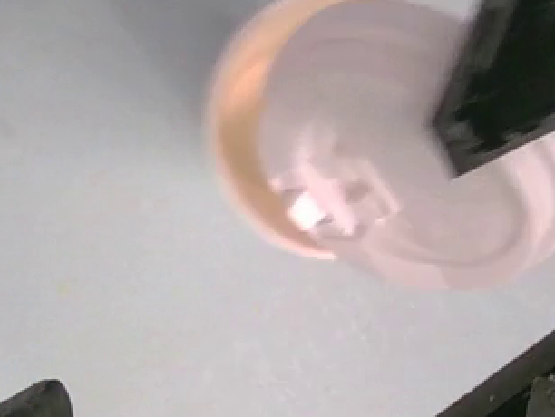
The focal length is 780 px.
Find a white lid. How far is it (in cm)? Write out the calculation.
Pixel: (439, 229)
Edges: (287, 43), (534, 264)
Apparent size = sqrt((534 - 287)^2 + (264 - 43)^2) = 331 px
Physical size: about 8.2 cm
Depth = focal length * physical size / apparent size = 780 * 8.2 / 331 = 19.3 cm
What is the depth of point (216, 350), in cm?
38.1
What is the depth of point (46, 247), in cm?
35.5
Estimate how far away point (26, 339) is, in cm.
36.2
